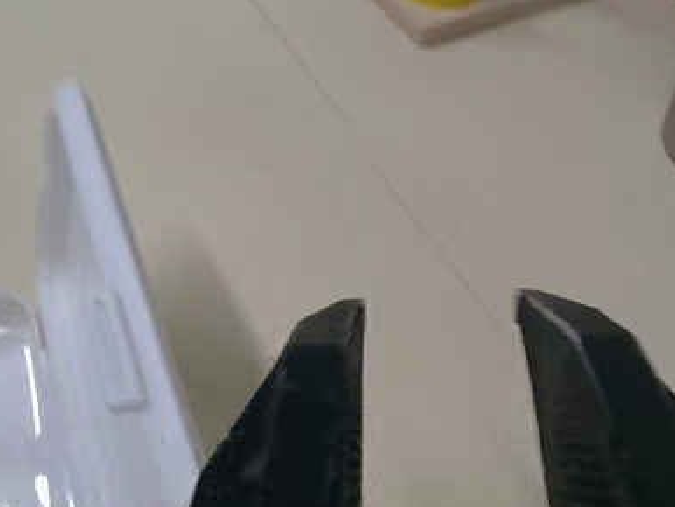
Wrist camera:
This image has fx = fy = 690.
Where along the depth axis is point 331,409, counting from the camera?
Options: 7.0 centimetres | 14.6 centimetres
7.0 centimetres
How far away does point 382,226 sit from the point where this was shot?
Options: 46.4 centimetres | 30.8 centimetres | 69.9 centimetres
30.8 centimetres
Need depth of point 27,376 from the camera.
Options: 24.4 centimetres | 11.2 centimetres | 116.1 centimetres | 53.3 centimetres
24.4 centimetres
